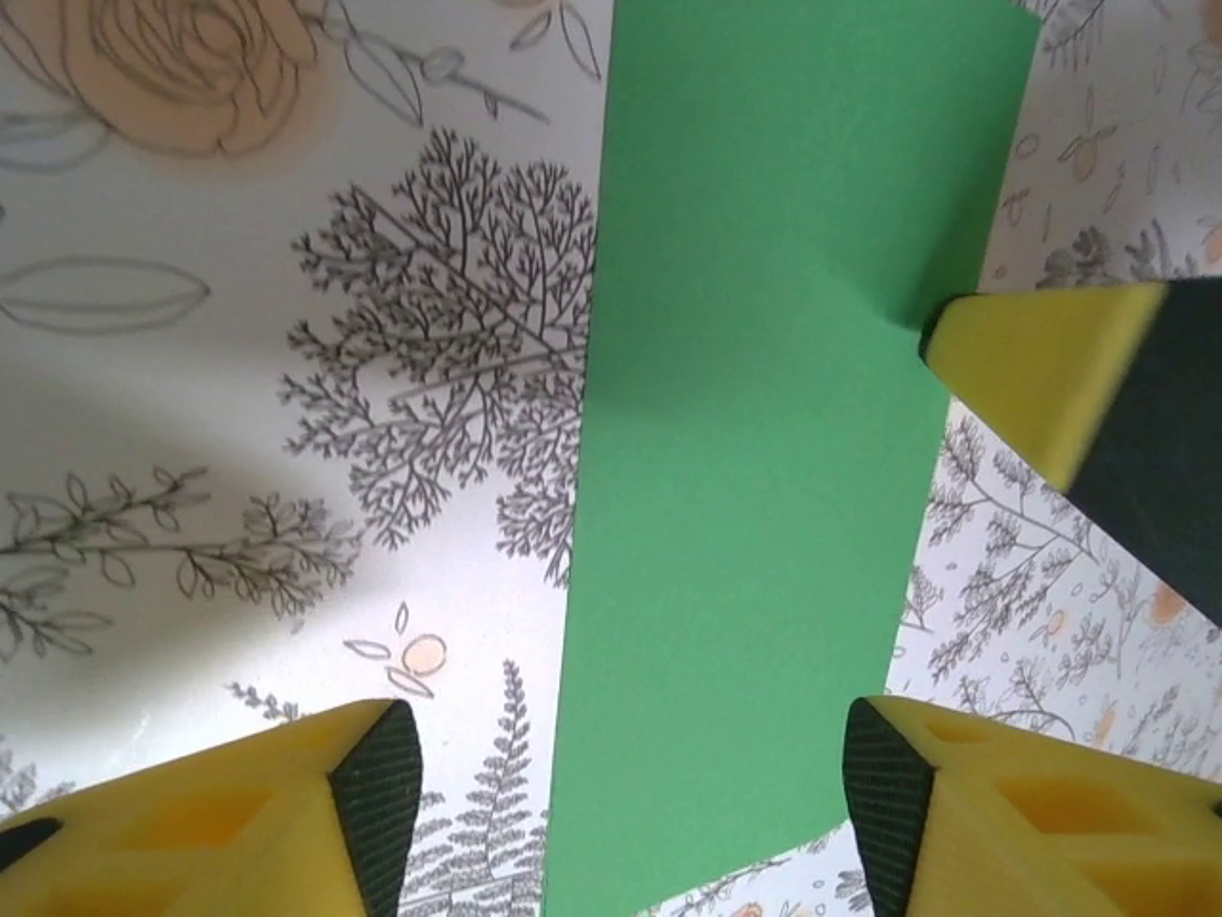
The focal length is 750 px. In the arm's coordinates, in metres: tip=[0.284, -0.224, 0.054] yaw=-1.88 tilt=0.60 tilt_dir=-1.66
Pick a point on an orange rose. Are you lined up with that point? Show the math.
Orange rose: pixel (193, 77)
Where the gripper would land if it went straight down: (497, 602)
Offset right in the image ~ -0.032 m
Offset up in the image ~ 0.078 m
Image right, in the arm's axes = (cos(yaw), sin(yaw)) = (cos(-1.88), sin(-1.88)) = (-0.304, -0.953)
Image up, in the arm's axes = (-sin(yaw), cos(yaw)) = (0.953, -0.304)
Move = offset right * image right + offset up * image up = -0.032 * (-0.304, -0.953) + 0.078 * (0.953, -0.304) = (0.084, 0.007) m
Target = tip + move = (0.284, -0.224) + (0.084, 0.007) = (0.368, -0.217) m
Length of the move = sqrt(0.084**2 + 0.007**2) = 0.084 m
Lined up (within 0.02 m)? 0.084 >= 0.02, so no
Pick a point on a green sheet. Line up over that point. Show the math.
Green sheet: pixel (804, 157)
Where the gripper would land if it went straight down: (497, 602)
Offset right in the image ~ 0.064 m
Offset up in the image ~ 0.071 m
Image right, in the arm's axes = (cos(yaw), sin(yaw)) = (cos(-1.88), sin(-1.88)) = (-0.304, -0.953)
Image up, in the arm's axes = (-sin(yaw), cos(yaw)) = (0.953, -0.304)
Move = offset right * image right + offset up * image up = 0.064 * (-0.304, -0.953) + 0.071 * (0.953, -0.304) = (0.048, -0.083) m
Target = tip + move = (0.284, -0.224) + (0.048, -0.083) = (0.332, -0.307) m
Length of the move = sqrt(0.048**2 + (-0.083)**2) = 0.096 m
Lined up to begin with (within 0.02 m)? 0.096 >= 0.02, so no
